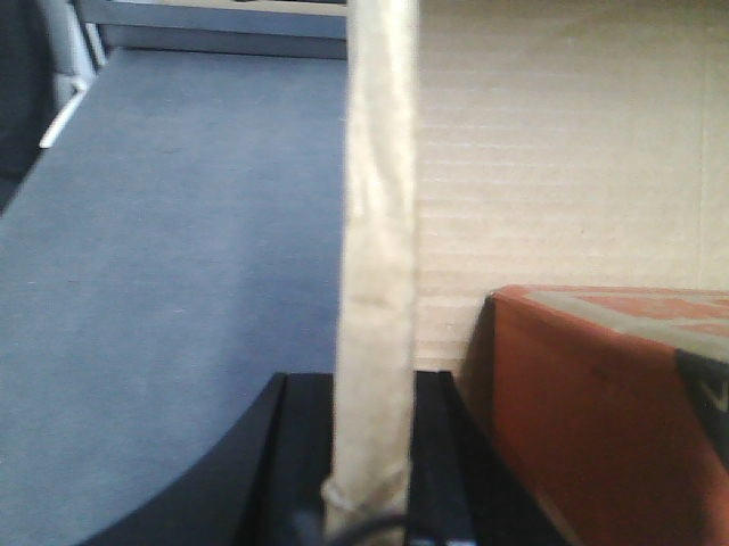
### Say which is nearer to the lens: the point at (237, 465) or the point at (690, 112). Answer in a sentence.
The point at (237, 465) and the point at (690, 112) differ in depth, and the closer of them is the point at (237, 465).

### How far back from the lens is the point at (551, 507) (mm)? Answer in a sentence.
The point at (551, 507) appears at a camera distance of 177 millimetres.

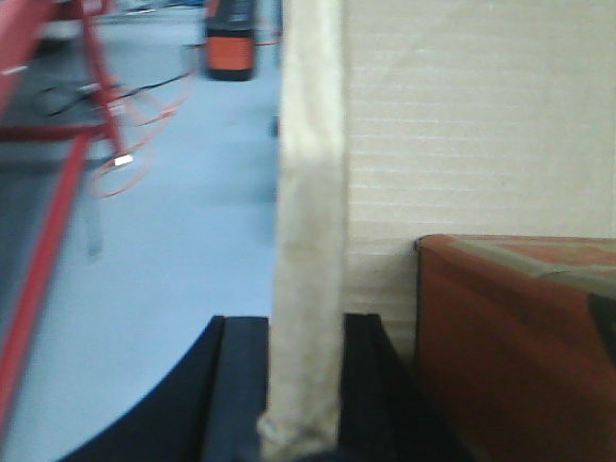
### Say which is nearer to the lens: the point at (385, 445) or the point at (384, 272). Answer in a sentence.
The point at (385, 445) and the point at (384, 272) differ in depth, and the closer of them is the point at (385, 445).

### How far back from the lens is the point at (551, 63) (mm)? Answer in a sentence.
The point at (551, 63) appears at a camera distance of 264 millimetres.

